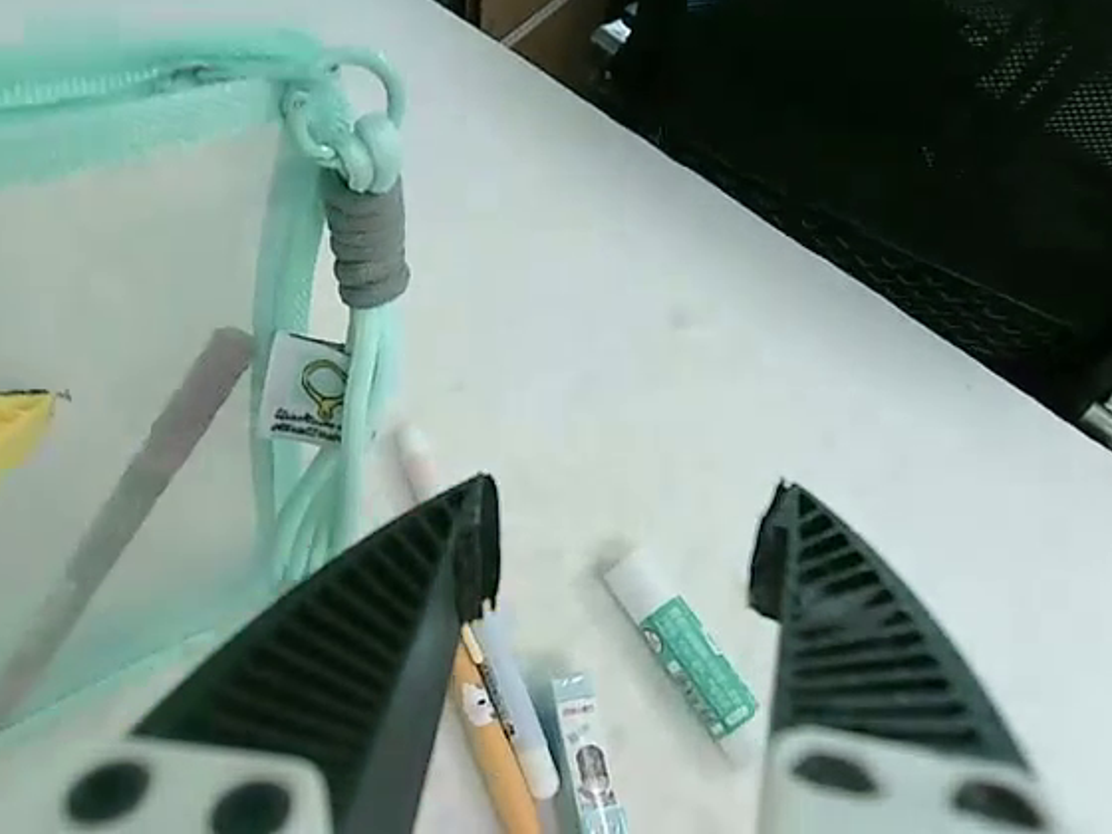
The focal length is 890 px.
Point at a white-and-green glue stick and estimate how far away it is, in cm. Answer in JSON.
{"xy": [682, 644], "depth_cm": 32.1}
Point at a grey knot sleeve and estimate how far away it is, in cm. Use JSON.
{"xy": [368, 239], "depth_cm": 18.7}
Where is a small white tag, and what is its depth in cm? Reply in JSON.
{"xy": [308, 402], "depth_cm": 20.5}
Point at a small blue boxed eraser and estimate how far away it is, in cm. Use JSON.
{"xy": [582, 777], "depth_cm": 28.6}
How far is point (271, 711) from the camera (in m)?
0.080
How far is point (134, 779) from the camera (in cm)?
6.6
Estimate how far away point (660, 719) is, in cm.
32.0
